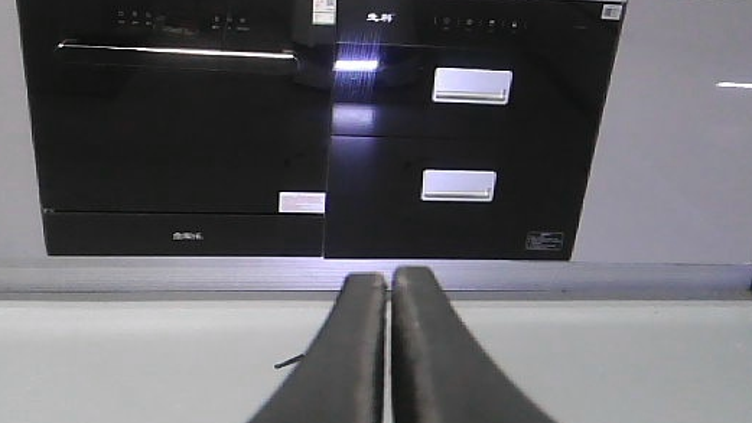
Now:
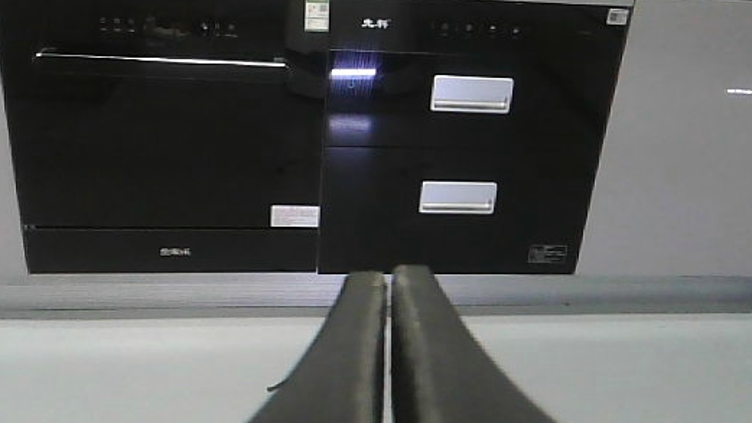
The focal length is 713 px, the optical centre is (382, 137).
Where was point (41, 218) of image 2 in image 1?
[59, 203]
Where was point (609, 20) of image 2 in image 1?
[604, 16]
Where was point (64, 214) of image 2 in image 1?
[81, 199]
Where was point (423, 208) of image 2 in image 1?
[425, 196]
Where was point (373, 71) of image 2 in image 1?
[375, 63]
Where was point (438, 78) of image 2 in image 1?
[439, 70]
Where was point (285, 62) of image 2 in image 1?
[293, 54]
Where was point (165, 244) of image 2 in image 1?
[178, 229]
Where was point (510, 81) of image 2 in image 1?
[508, 73]
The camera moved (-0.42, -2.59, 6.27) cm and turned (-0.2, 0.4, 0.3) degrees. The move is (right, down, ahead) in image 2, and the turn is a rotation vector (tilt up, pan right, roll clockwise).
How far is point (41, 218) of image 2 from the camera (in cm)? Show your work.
In image 1: (59, 203)
Lens distortion: small
Without the rotation = (59, 203) rotated by (0.2, -0.4, -0.3) degrees = (53, 202)
Disparity in y = 202 − 218 = -16 px
Pixels from centre = 202 − 137 = 65 px
Depth = (focal length × move down − pixels from centre × move ahead) / disparity = (713 × (-2.59) − 65 × 6.27) / (-16) = (-1846.67 − 407.55) / (-16) = -2254.22 / (-16) = 140.9 cm
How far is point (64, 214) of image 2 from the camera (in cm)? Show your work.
In image 1: (81, 199)
Lens distortion: small
Without the rotation = (81, 199) rotated by (0.2, -0.4, -0.3) degrees = (76, 198)
Disparity in y = 198 − 214 = -16 px
Pixels from centre = 198 − 137 = 61 px
Depth = (focal length × move down − pixels from centre × move ahead) / disparity = (713 × (-2.59) − 61 × 6.27) / (-16) = (-1846.67 − 382.47) / (-16) = -2229.14 / (-16) = 139.3 cm
